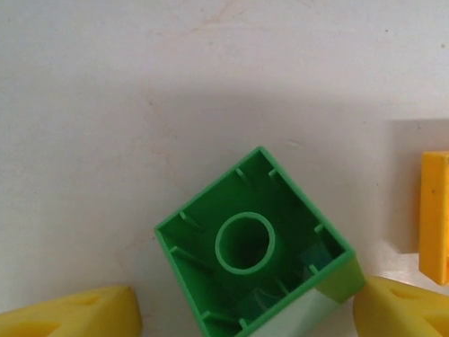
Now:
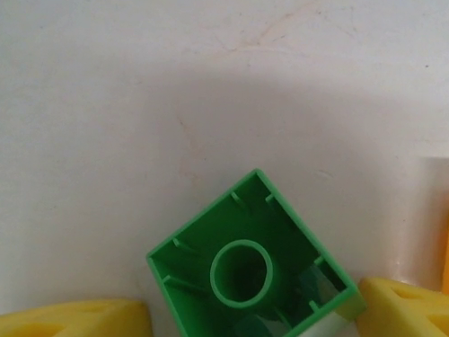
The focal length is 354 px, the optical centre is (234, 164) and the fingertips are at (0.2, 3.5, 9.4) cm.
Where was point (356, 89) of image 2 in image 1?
[320, 58]
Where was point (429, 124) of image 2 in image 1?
[394, 88]
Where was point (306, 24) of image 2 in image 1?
out of view
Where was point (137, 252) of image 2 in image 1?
[124, 237]
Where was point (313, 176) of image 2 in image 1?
[285, 146]
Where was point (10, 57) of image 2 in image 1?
out of view
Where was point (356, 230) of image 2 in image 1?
[331, 197]
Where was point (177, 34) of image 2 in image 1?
[139, 17]
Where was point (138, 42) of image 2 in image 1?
[103, 28]
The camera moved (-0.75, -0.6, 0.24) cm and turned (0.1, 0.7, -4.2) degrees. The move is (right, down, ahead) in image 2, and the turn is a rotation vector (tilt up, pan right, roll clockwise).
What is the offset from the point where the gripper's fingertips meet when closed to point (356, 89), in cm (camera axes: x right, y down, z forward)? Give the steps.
Match in image 1: (320, 58)
Lens distortion: small
Without the rotation = (320, 58) rotated by (-0.1, -0.7, 4.2) degrees = (323, 65)
Disparity in x = 323 - 356 = -33 px
Pixels from centre = 323 - 234 = 89 px
Depth = (focal length × move right - pixels from centre × move ahead) / disparity = (354 × (-0.75) - 89 × 0.24) / (-33) = (-265.5 - 21.36) / (-33) = -286.86 / (-33) = 8.7 cm
Right of the camera = (x - centre x) × depth / focal length = (356 - 234) × 8.7 / 354 = 3.0 cm
Down from the camera = (y - centre y) × depth / focal length = (89 - 164) × 8.7 / 354 = -1.8 cm
Offset = (right, down, depth) - fingertips = (3.0, -1.8, 8.7) - (0.2, 3.5, 9.4) = (2.8, -5.3, -0.7) cm
If I closed now, would that point be between the fingertips? no
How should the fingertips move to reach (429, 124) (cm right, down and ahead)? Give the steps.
Match in image 1: (394, 88)
Lens distortion: small
Without the rotation = (394, 88) rotated by (-0.1, -0.7, 4.2) degrees = (394, 101)
Disparity in x = 394 - 429 = -35 px
Pixels from centre = 394 - 234 = 160 px
Depth = (focal length × move right - pixels from centre × move ahead) / disparity = (354 × (-0.75) - 160 × 0.24) / (-35) = (-265.5 - 38.4) / (-35) = -303.9 / (-35) = 8.7 cm
Right of the camera = (x - centre x) × depth / focal length = (429 - 234) × 8.7 / 354 = 4.8 cm
Down from the camera = (y - centre y) × depth / focal length = (124 - 164) × 8.7 / 354 = -1.0 cm
Offset = (right, down, depth) - fingertips = (4.8, -1.0, 8.7) - (0.2, 3.5, 9.4) = (4.6, -4.5, -0.7) cm
If I closed now, would that point be between the fingertips? no
